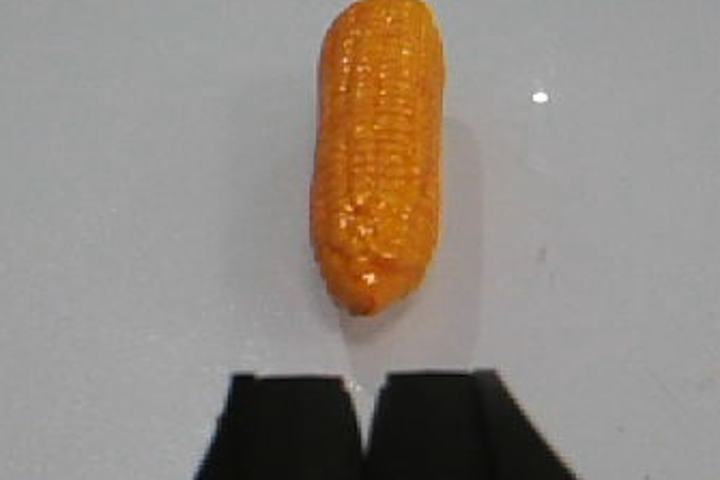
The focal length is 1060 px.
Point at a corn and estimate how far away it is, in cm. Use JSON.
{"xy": [379, 153], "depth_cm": 31.0}
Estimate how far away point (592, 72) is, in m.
0.398
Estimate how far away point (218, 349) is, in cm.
31.0
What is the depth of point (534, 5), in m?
0.439
